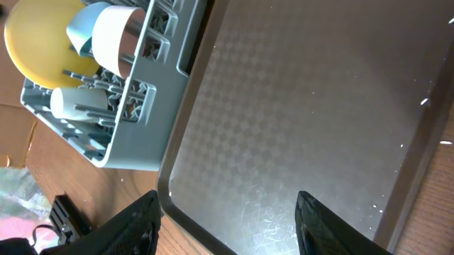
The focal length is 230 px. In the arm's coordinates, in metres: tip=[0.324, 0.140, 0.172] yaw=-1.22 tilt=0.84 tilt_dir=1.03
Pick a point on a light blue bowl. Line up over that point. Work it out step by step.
Light blue bowl: at (79, 28)
Where the gripper would land: (324, 187)
Error right in the picture ≈ -0.358 m
Error up in the picture ≈ 0.257 m
Picture right, in the arm's axes = (cos(yaw), sin(yaw)) = (cos(-1.22), sin(-1.22)) = (0.344, -0.939)
Picture up, in the arm's axes = (-sin(yaw), cos(yaw)) = (0.939, 0.344)
Move = error right × picture right + error up × picture up = -0.358 × (0.344, -0.939) + 0.257 × (0.939, 0.344) = (0.118, 0.425) m
Target = tip + move = (0.324, 0.140) + (0.118, 0.425) = (0.442, 0.565) m
Distance to move = √(0.118² + 0.425²) = 0.441 m
Lined up to begin with (within 0.02 m)? 0.441 ≥ 0.02, so no
